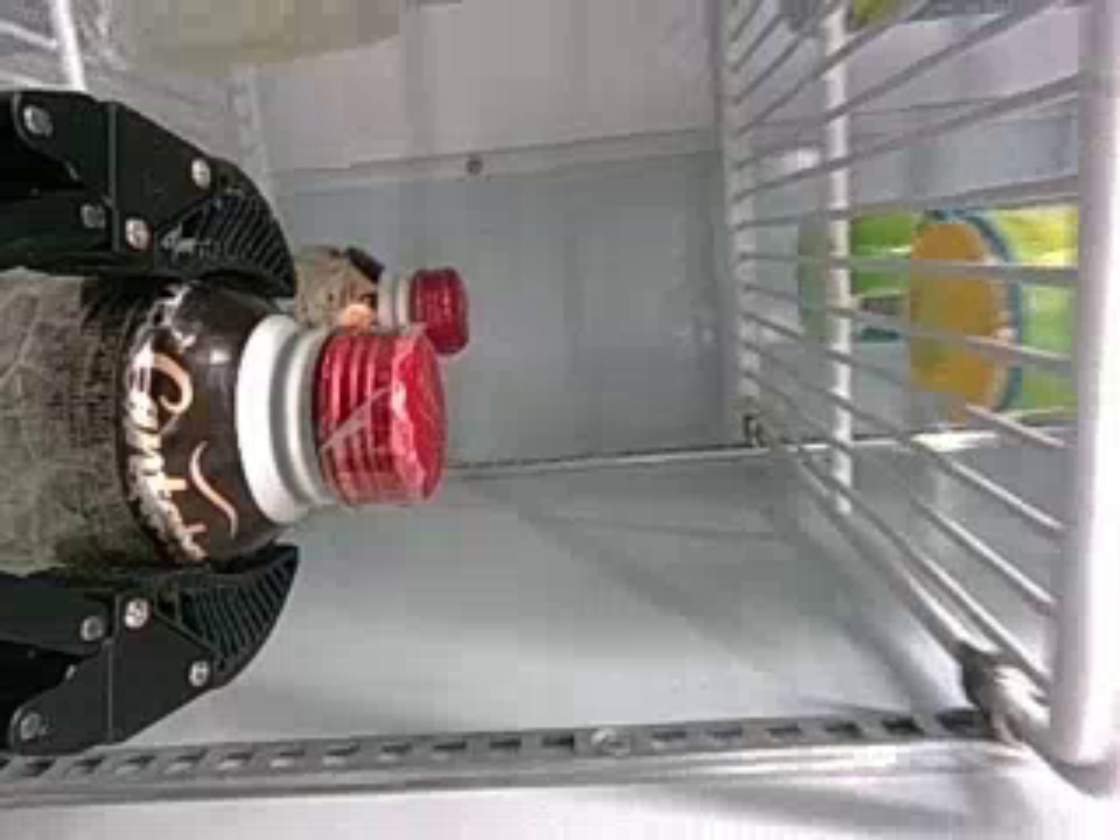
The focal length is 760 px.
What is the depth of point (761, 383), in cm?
42.9
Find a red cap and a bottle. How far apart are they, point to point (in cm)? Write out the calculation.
Red cap: pixel (379, 393), depth ≈ 15.6 cm
Bottle: pixel (141, 421), depth ≈ 14.1 cm
Difference in the image plane ≈ 4.2 cm
Depth difference = 15.6 - 14.1 = 1.5 cm
Distance = √(difference in the image plane² + depth difference²) = √(4.2² + 1.5²) = 4.5 cm
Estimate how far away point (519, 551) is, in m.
0.338
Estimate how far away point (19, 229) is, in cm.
10.9
